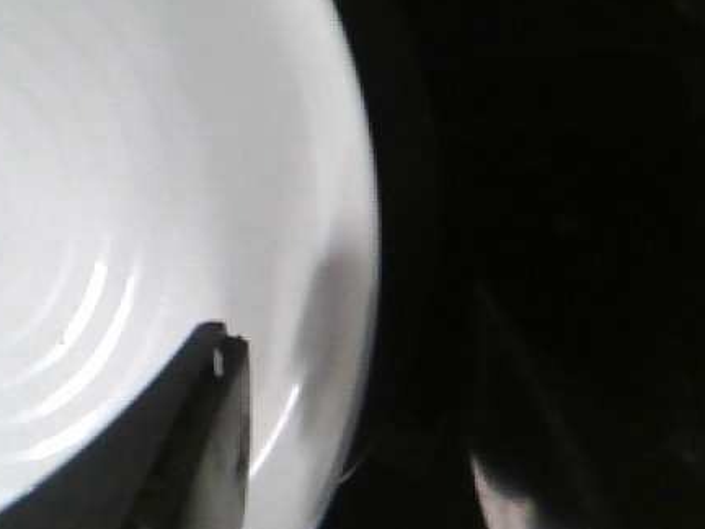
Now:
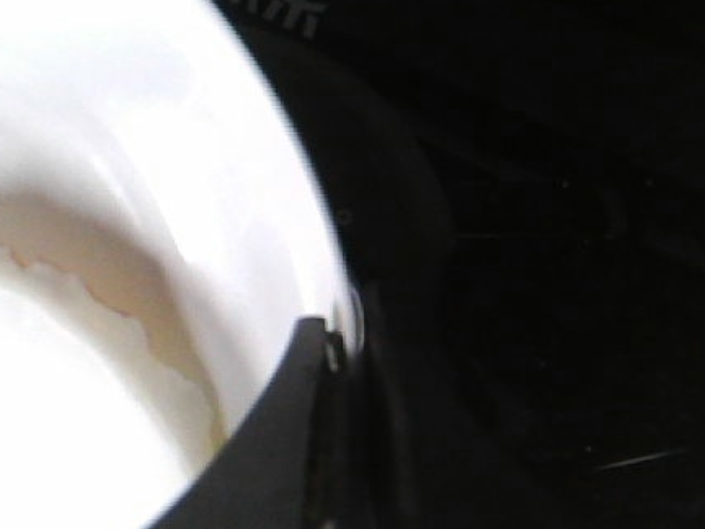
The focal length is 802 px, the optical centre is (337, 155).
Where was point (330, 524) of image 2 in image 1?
on the gripper
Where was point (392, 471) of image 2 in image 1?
on the gripper
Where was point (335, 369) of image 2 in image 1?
on the gripper
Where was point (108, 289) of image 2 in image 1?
out of view
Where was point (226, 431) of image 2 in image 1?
out of view
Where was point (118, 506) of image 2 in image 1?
out of view
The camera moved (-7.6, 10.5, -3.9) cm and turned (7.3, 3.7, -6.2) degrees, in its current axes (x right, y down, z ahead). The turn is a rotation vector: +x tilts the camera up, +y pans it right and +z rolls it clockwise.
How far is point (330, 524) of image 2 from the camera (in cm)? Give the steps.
Same point in image 1: it moves with the camera, so can't triangulate
Depth ≈ 7.3 cm
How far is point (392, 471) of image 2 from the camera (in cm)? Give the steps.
Same point in image 1: it moves with the camera, so can't triangulate
Depth ≈ 7.3 cm
